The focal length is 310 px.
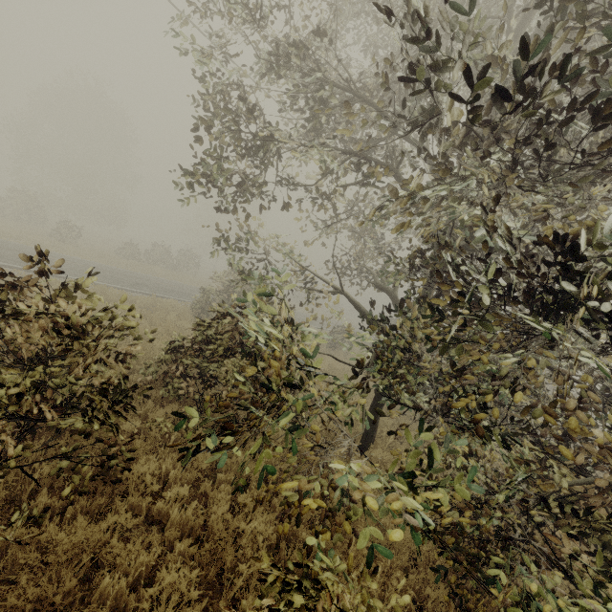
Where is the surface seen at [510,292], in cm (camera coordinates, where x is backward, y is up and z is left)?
(-292, 13, -195)

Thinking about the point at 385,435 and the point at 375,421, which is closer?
the point at 375,421

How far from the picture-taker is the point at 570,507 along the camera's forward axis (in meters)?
3.41

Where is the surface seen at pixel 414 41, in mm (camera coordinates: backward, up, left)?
(-2484, 2147, -881)

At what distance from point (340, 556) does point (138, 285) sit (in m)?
18.2

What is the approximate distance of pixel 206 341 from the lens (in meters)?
6.82

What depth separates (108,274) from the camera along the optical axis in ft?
59.7

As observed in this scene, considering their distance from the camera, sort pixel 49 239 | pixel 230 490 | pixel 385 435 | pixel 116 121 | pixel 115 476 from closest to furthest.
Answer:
1. pixel 115 476
2. pixel 230 490
3. pixel 385 435
4. pixel 49 239
5. pixel 116 121

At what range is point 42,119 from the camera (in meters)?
34.8

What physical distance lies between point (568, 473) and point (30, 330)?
6707 millimetres

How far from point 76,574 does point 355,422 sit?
23.0 feet

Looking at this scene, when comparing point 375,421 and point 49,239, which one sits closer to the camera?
point 375,421

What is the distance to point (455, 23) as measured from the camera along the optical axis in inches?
82.0

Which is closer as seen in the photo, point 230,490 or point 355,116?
point 355,116

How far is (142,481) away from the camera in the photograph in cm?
498

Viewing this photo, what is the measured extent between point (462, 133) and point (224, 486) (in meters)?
6.26

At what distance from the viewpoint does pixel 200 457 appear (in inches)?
208

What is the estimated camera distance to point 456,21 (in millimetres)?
2066

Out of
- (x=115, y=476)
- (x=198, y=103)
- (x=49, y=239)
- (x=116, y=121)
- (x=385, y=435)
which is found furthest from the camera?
(x=116, y=121)

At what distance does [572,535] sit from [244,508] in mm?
4441

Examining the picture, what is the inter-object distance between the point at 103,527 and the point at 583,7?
756 cm

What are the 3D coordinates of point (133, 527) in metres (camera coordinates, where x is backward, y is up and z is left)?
(-4.18, -3.03, 2.36)

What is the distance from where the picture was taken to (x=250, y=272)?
8.26 meters
